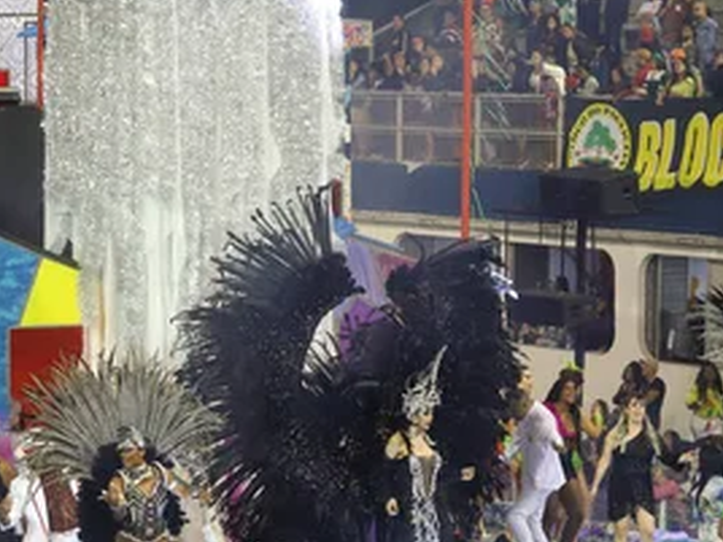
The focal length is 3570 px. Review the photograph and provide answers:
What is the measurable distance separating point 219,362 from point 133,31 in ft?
8.50

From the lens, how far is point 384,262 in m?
22.8

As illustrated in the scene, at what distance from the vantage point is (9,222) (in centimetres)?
2238

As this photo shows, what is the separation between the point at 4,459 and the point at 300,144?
253 centimetres

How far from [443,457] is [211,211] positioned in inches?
102

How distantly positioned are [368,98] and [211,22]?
8.46 metres

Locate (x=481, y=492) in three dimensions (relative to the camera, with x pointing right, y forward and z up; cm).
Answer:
(64, 1922, -119)

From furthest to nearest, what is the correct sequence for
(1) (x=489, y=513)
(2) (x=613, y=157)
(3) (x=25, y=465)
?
(2) (x=613, y=157) → (1) (x=489, y=513) → (3) (x=25, y=465)

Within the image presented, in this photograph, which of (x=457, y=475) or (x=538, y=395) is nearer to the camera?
(x=457, y=475)

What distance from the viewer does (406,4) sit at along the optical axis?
32.3 m

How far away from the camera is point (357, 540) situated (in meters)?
18.9

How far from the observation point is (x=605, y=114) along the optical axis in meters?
27.3

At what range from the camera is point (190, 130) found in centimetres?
2076

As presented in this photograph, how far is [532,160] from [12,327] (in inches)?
278

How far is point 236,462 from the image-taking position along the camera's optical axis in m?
19.0

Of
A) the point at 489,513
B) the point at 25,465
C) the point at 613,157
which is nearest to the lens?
the point at 25,465

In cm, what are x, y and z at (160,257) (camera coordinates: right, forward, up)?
(-117, 2082, 8)

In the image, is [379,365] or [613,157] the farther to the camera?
[613,157]

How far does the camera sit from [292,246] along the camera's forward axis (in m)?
19.3

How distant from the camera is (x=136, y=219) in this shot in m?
20.8

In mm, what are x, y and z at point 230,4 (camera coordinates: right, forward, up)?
(-762, 20796, 1555)

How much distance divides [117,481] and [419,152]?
10.9 m
